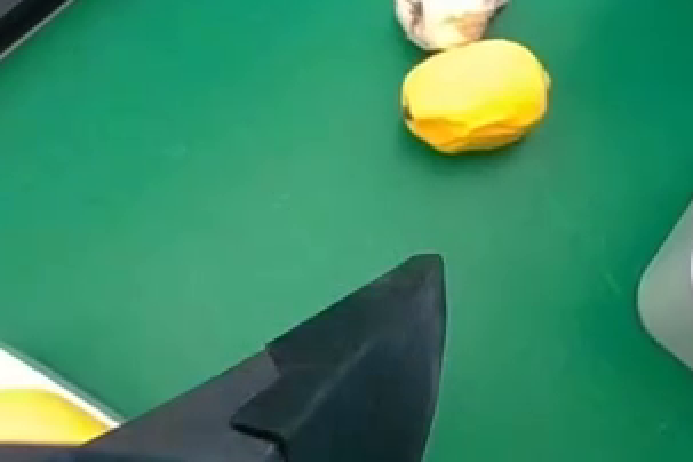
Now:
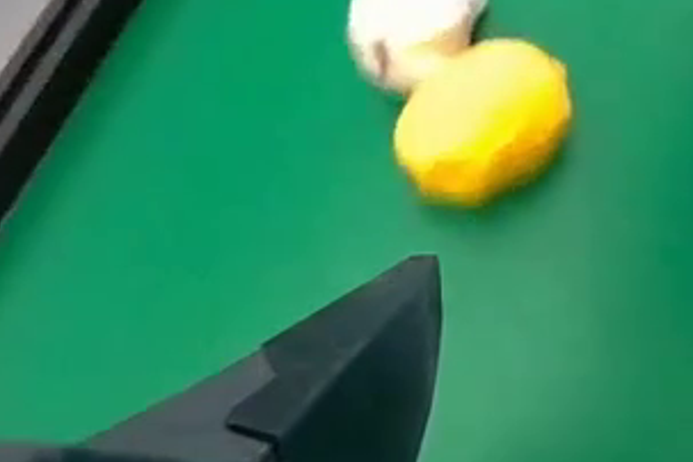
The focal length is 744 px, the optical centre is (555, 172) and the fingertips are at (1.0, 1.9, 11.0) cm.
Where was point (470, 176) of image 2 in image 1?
[451, 134]
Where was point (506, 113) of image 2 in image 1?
[495, 100]
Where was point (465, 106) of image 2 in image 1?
[466, 83]
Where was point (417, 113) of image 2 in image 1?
[428, 72]
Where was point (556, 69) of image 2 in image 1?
[543, 81]
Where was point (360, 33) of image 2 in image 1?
out of view
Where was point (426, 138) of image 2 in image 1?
[428, 95]
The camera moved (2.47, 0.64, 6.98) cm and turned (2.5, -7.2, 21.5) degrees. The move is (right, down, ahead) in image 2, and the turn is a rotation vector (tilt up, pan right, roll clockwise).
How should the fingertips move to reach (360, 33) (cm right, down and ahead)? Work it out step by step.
Match in image 1: out of view, so can't triangulate
Depth by eye ≈ 27.8 cm
Right of the camera = (x - centre x) * depth / focal length = (360 - 555) * 27.8 / 744 = -7.3 cm
Down from the camera = (y - centre y) * depth / focal length = (33 - 172) * 27.8 / 744 = -5.2 cm
From the fingertips = (right, down, depth) - fingertips = (-7.3, -5.2, 27.8) - (1.0, 1.9, 11.0) = (-8.3, -7.1, 16.8) cm
Would closing now pinch that exact spot? no
